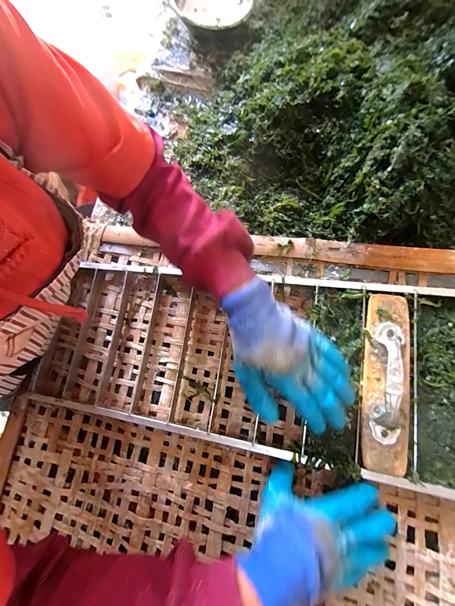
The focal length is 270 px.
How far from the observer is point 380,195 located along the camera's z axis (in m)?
0.44

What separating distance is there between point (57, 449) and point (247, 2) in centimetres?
106.6

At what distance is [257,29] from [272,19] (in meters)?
0.06

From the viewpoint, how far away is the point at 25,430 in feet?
1.51

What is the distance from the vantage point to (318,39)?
537 millimetres

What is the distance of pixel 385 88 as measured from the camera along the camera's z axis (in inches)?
18.17

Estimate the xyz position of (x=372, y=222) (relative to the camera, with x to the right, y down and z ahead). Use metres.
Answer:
(0.245, -0.136, 0.452)

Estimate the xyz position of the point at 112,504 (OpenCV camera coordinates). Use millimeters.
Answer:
(-172, 303, 403)

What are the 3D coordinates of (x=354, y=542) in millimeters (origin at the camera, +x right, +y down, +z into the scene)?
(138, 260, 290)

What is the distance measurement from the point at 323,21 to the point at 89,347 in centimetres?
89.6

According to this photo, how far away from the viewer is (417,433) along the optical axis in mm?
326

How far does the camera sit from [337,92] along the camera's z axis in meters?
0.49

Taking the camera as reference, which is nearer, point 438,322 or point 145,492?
point 438,322

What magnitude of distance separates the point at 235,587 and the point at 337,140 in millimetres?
644

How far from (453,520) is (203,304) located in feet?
1.37

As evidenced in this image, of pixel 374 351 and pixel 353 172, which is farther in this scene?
pixel 353 172

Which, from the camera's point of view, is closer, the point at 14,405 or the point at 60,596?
the point at 60,596

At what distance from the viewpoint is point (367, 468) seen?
0.32 meters

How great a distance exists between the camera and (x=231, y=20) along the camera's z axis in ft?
2.20

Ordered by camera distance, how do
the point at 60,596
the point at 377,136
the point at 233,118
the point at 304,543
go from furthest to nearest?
the point at 233,118 > the point at 377,136 > the point at 304,543 > the point at 60,596

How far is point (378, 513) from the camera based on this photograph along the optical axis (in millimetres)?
317

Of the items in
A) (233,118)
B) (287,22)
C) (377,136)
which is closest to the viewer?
(377,136)

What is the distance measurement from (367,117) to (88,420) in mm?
715
